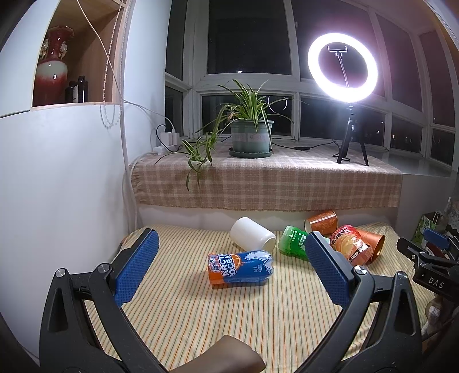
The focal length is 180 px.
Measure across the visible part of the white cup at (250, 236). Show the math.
Actual span: about 11.2 cm
Edges: (232, 225), (273, 250)
Apparent span = sqrt((273 - 232)^2 + (250 - 225)^2) = 48 px
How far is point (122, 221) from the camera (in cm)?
45.9
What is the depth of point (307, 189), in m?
0.44
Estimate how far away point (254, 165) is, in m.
0.45
